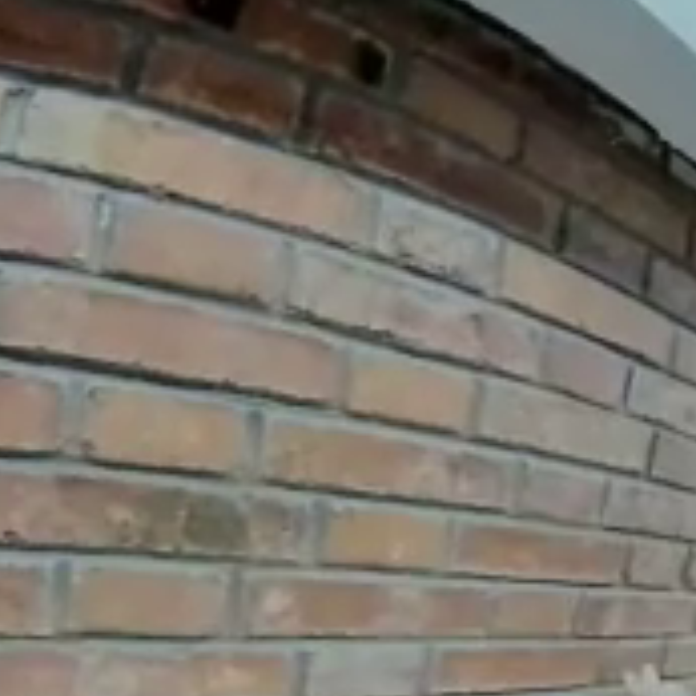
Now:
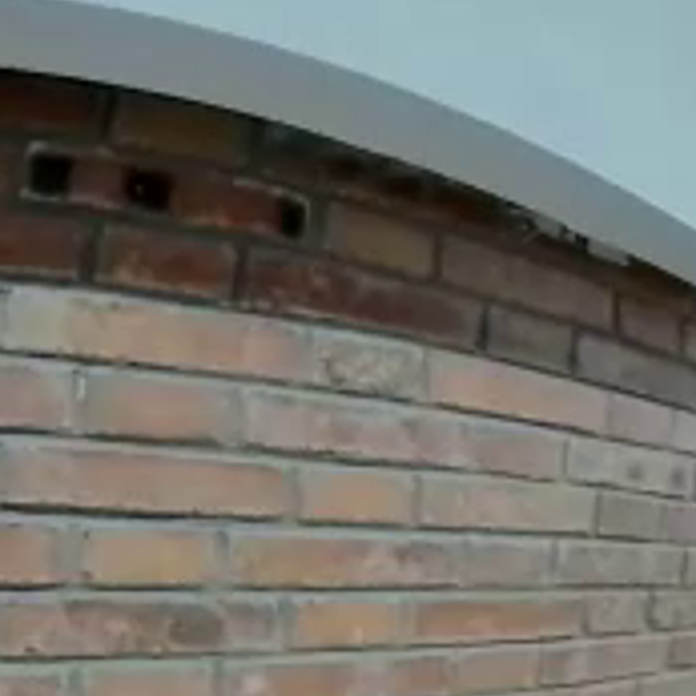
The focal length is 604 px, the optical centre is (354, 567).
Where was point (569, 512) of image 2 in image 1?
[625, 447]
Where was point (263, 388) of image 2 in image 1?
[320, 247]
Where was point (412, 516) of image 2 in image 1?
[468, 424]
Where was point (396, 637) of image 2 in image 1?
[436, 562]
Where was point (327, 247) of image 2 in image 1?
[406, 103]
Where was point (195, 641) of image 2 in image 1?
[211, 541]
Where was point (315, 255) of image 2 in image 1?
[392, 109]
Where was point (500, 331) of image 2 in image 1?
[578, 235]
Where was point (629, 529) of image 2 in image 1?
[679, 475]
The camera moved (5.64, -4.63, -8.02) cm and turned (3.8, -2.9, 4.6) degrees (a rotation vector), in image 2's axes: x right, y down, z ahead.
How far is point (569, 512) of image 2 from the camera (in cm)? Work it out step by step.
Same point in image 1: (625, 447)
Lens distortion: too large to triangulate
Depth ≈ 66.4 cm
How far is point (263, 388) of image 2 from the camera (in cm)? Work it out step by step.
Same point in image 1: (320, 247)
Lens distortion: too large to triangulate
Depth ≈ 49.5 cm
